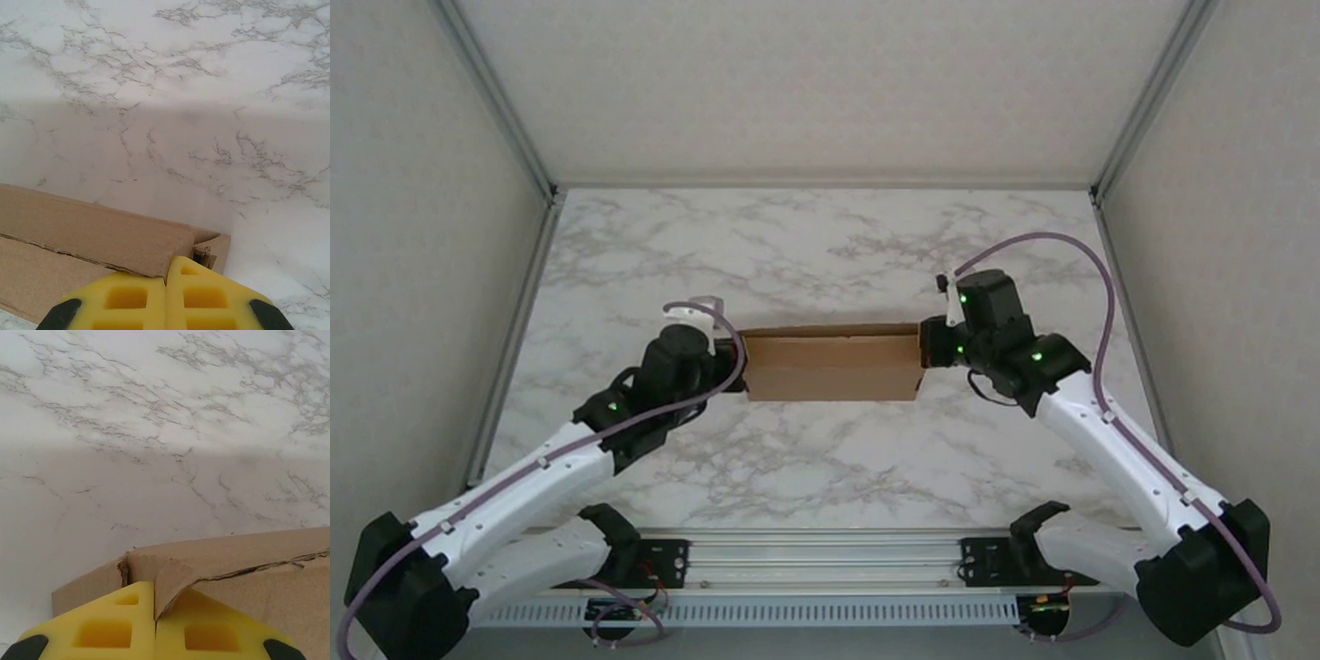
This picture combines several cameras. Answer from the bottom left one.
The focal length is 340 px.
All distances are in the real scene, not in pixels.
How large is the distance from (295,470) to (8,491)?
0.32m

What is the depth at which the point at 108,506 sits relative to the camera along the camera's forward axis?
11.43 inches

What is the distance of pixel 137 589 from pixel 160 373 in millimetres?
345

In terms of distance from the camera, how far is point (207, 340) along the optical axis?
45.3cm

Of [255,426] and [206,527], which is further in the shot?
[255,426]

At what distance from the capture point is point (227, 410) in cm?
40.8

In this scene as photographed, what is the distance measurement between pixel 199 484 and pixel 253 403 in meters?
0.16

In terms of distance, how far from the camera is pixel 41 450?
0.943 feet

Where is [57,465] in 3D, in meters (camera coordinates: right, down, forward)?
(-0.092, -0.025, 0.287)

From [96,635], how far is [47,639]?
0.48 inches

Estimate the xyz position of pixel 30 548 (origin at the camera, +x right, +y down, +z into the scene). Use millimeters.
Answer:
(-101, 41, 249)

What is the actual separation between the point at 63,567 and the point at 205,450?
19.4cm

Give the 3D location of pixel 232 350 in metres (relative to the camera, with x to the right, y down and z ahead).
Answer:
(0.093, -0.198, 0.466)

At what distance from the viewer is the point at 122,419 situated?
338mm

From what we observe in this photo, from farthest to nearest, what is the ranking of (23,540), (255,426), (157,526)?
(255,426) > (157,526) > (23,540)

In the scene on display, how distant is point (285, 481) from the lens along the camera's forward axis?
0.40 meters

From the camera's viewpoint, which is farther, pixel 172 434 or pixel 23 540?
pixel 172 434

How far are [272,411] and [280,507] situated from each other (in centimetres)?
14.2

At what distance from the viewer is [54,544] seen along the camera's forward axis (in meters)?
0.26

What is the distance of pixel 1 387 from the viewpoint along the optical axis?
298 millimetres

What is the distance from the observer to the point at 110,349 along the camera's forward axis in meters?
0.37

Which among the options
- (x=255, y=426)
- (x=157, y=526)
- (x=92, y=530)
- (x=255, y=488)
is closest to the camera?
(x=92, y=530)

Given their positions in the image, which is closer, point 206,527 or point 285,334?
point 206,527
